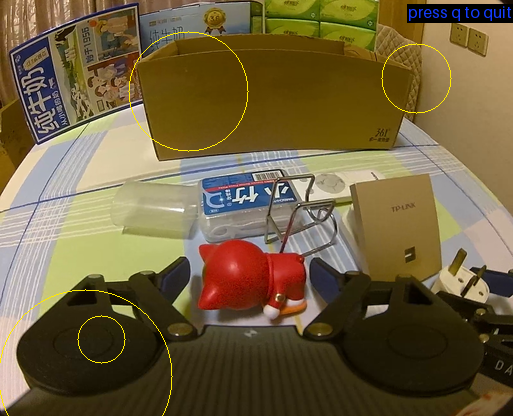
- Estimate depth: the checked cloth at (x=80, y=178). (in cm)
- 26.2 centimeters
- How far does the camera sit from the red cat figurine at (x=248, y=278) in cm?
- 13.0 centimeters
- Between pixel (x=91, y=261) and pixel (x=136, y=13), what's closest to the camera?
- Pixel (x=91, y=261)
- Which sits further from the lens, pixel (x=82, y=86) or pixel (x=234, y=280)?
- Pixel (x=82, y=86)
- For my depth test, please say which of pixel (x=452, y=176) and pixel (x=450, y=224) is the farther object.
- Pixel (x=452, y=176)
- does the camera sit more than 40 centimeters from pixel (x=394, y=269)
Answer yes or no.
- No
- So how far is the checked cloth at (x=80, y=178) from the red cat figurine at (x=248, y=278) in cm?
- 27.4 centimeters
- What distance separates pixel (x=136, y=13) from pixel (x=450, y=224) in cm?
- 59.0 centimeters
